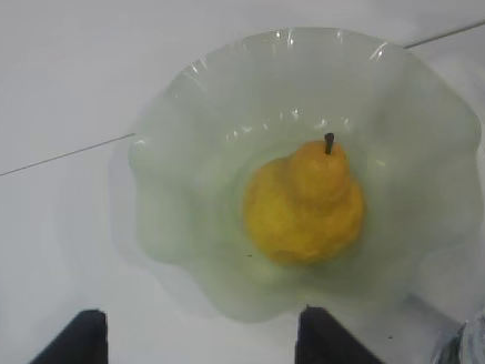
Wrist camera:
Does the plate surpass 10 centimetres in width? (Y/N) Answer: Y
